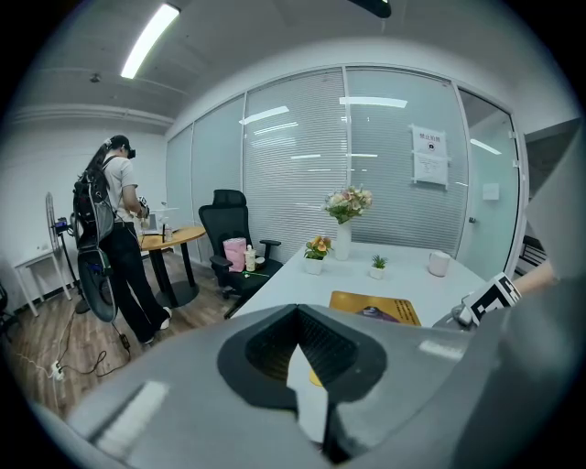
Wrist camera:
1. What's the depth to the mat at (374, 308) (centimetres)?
32.6 cm
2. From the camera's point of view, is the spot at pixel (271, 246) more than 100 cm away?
Yep
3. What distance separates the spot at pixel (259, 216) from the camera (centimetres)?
137.8 cm
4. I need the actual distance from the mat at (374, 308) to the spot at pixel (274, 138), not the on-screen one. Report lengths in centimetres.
143.8 cm
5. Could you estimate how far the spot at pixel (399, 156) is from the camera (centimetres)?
82.6 cm
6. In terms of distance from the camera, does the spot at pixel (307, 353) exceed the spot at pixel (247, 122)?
Nope
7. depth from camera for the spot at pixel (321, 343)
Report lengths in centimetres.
7.5 cm
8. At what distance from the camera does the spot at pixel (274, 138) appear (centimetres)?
112.9 cm
